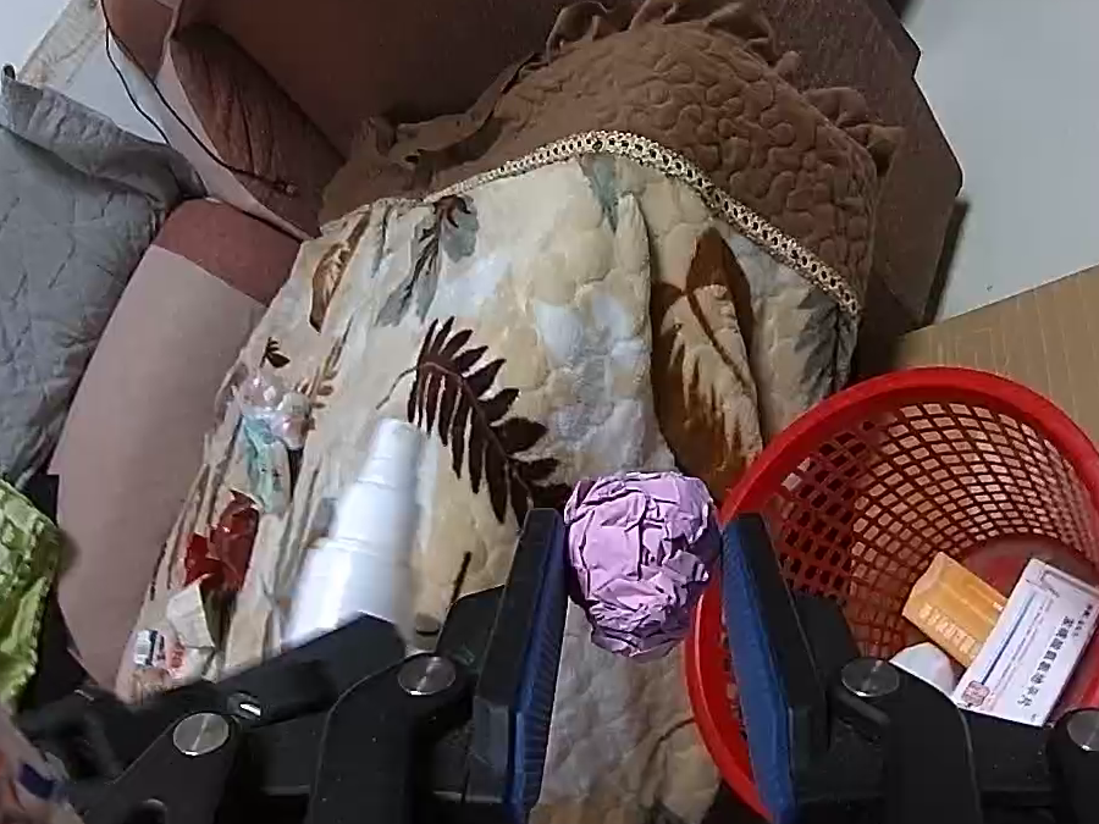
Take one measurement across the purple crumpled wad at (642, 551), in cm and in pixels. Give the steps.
Real span ≈ 3.0 cm
Opposite edges: (638, 472), (649, 657)
Span in the image = sqrt((649 - 638)^2 + (657 - 472)^2) = 185 px
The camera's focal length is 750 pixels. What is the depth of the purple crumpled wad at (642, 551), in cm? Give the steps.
Distance = focal length * real span / span in the image = 750 * 3.0 / 185 = 12.2 cm
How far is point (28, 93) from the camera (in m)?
0.74
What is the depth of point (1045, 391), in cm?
44.5
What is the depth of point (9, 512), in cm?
70.6
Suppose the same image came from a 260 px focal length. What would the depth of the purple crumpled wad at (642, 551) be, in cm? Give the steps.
Distance = focal length * real span / span in the image = 260 * 3.0 / 185 = 4.2 cm
